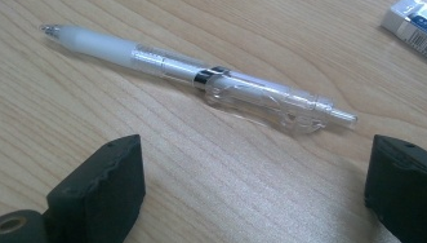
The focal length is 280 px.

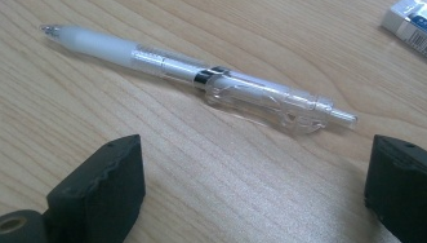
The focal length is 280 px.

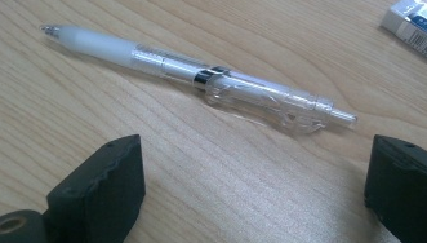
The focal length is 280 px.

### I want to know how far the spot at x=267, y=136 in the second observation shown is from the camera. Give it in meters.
approx. 0.112 meters

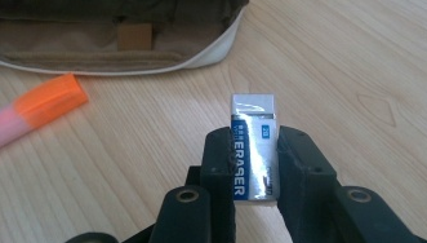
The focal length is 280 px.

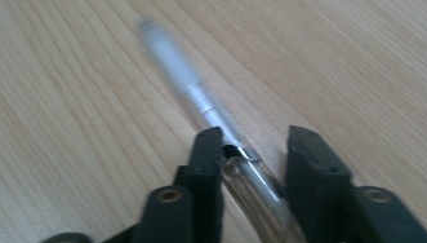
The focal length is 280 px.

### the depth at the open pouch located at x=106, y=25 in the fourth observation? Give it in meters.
approx. 0.228 meters

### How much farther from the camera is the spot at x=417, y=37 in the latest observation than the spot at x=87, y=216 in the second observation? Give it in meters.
0.076 meters

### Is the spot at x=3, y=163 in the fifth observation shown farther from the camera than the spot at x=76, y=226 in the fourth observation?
no

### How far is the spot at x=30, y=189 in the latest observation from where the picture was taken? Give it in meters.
approx. 0.116 meters

